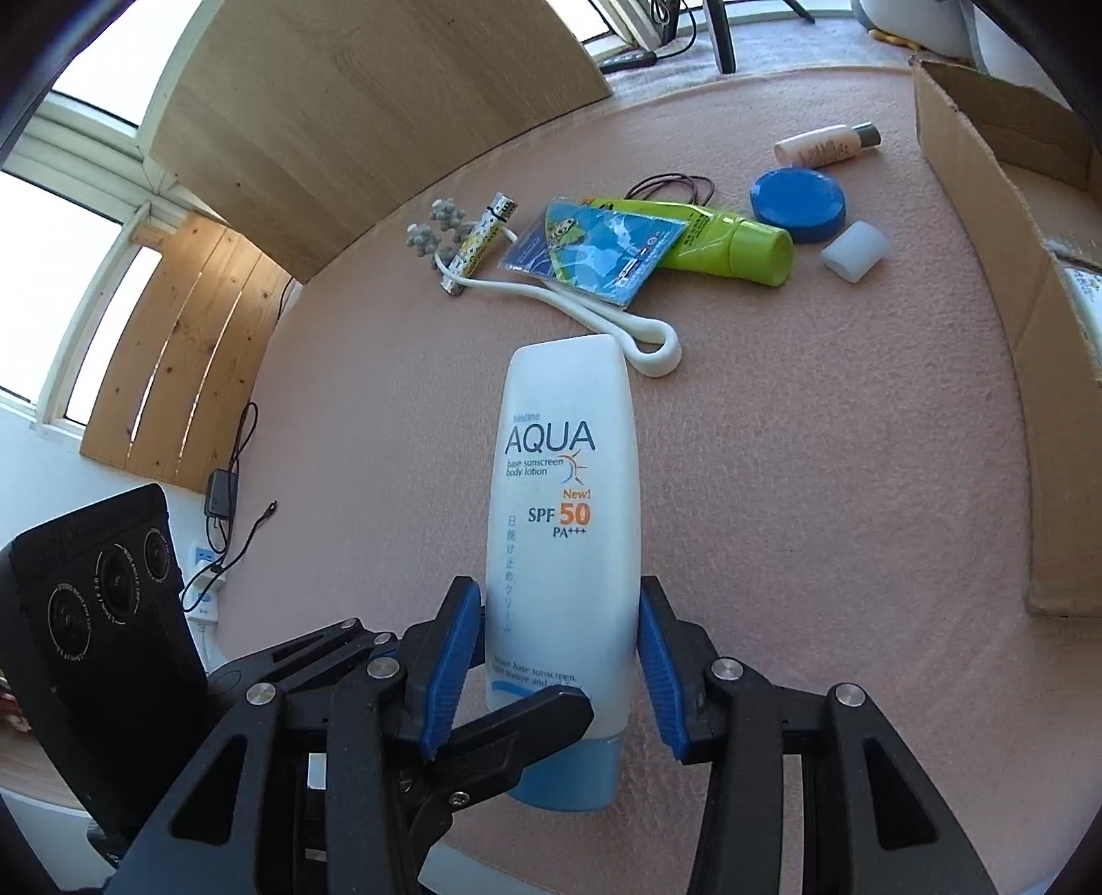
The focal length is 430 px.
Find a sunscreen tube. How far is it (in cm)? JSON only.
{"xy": [564, 495], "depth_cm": 10.9}
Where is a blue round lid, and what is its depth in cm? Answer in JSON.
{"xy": [797, 200], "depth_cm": 14.6}
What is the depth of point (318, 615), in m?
0.28
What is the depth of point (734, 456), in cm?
15.4
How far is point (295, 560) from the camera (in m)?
0.32
